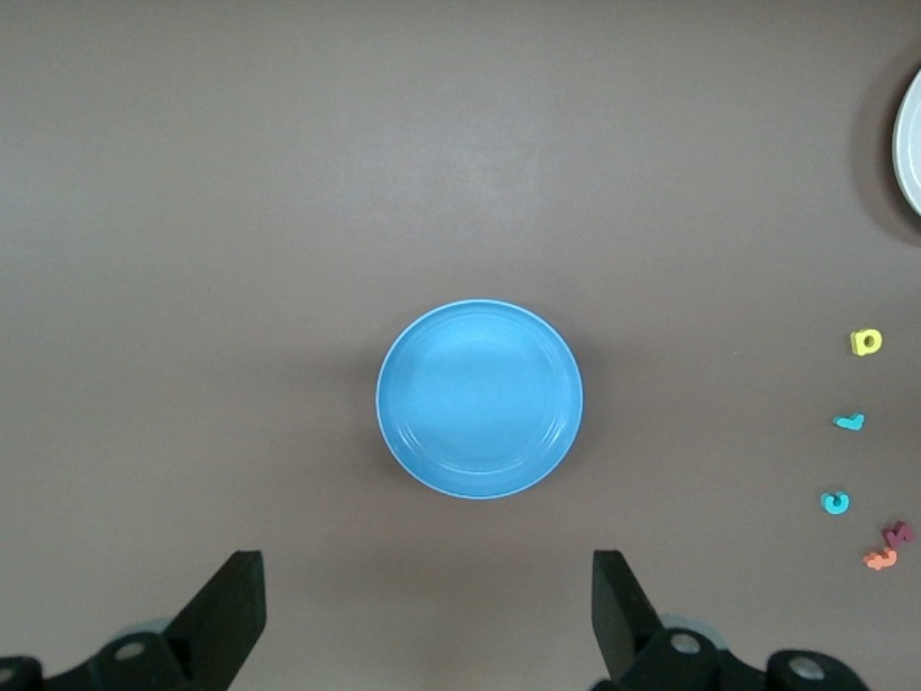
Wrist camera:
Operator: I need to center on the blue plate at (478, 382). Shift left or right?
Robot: right
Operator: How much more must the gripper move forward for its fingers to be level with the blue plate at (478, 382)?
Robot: 386 millimeters
